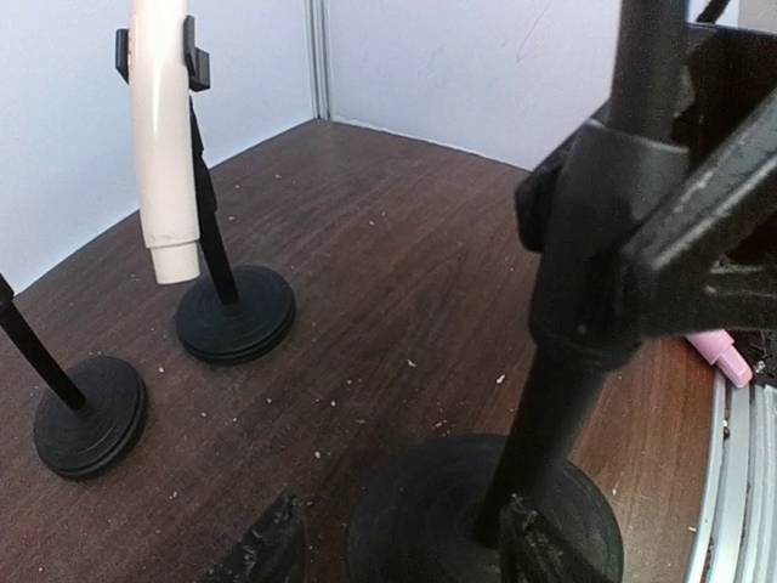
- What distance lies between the stand at (90,415) and the tips of the gripper?
A: 11 inches
B: 8 inches
- A: 11 inches
